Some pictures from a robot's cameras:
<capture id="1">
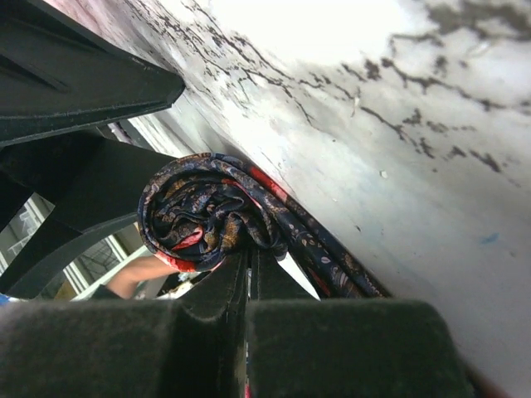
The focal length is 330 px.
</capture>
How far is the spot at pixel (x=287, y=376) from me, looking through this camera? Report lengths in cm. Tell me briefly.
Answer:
Estimated at 3.0 cm.
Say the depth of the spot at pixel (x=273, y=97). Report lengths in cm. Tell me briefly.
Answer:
Depth: 7.2 cm.
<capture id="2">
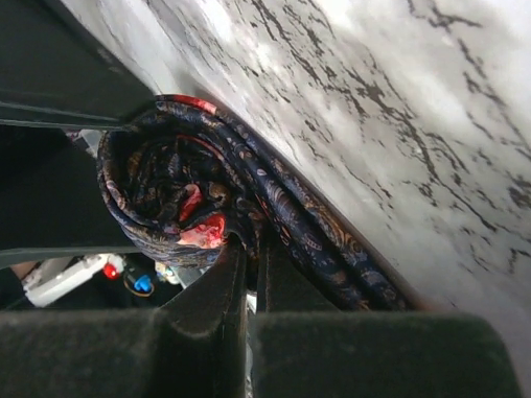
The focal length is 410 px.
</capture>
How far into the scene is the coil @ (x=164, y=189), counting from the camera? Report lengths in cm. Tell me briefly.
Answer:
Its depth is about 13.6 cm.
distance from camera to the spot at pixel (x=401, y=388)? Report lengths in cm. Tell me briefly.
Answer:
Maybe 3.1 cm.
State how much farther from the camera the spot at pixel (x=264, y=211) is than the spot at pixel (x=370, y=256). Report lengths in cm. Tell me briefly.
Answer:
Something like 2.3 cm.
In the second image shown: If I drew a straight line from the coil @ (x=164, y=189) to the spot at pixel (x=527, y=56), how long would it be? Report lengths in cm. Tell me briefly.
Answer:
Around 11.2 cm, point to point.
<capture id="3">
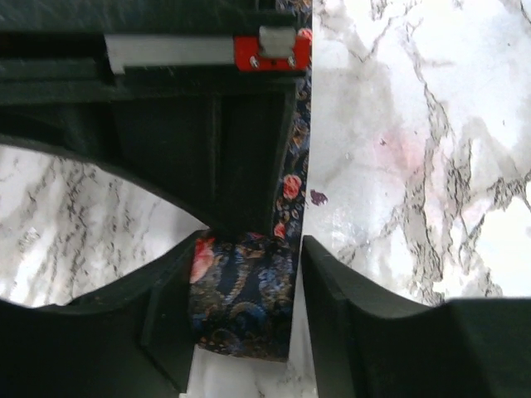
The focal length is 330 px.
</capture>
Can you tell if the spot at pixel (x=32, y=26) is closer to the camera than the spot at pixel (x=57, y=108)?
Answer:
yes
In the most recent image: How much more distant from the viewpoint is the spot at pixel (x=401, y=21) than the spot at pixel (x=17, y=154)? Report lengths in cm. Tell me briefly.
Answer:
Around 3.9 cm deeper.
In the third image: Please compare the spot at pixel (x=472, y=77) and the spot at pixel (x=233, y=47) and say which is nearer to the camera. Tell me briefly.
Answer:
The spot at pixel (x=233, y=47) is the nearer one.
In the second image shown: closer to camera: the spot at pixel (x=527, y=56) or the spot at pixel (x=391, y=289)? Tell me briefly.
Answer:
The spot at pixel (x=527, y=56) is closer.
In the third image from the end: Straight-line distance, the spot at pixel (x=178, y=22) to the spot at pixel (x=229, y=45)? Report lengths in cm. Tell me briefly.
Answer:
2.5 cm
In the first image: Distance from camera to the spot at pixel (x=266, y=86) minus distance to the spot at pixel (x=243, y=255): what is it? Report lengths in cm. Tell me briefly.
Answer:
Just about -4.5 cm.
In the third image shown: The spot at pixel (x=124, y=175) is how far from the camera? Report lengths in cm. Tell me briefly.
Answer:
That's 10.3 cm.
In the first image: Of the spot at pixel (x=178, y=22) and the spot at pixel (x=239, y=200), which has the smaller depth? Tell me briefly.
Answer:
The spot at pixel (x=178, y=22) is closer.
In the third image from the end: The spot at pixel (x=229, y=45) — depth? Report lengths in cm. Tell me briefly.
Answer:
I'd say 7.2 cm.
